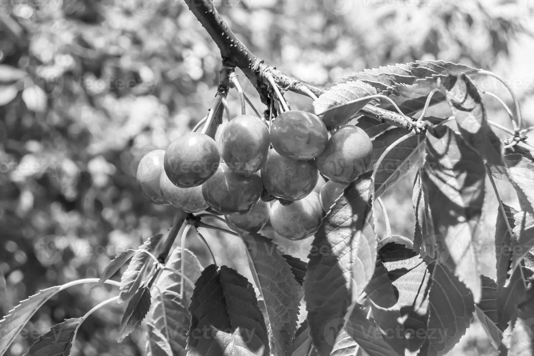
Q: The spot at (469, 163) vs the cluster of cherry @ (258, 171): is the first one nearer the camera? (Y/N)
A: Y
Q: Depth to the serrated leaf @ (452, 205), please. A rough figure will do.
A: Its depth is about 22 cm.
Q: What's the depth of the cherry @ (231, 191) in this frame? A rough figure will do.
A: It's 27 cm away.
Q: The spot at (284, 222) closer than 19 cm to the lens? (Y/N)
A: N
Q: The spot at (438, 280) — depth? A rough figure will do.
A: Around 26 cm.
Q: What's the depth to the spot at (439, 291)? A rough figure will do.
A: Somewhere near 26 cm.
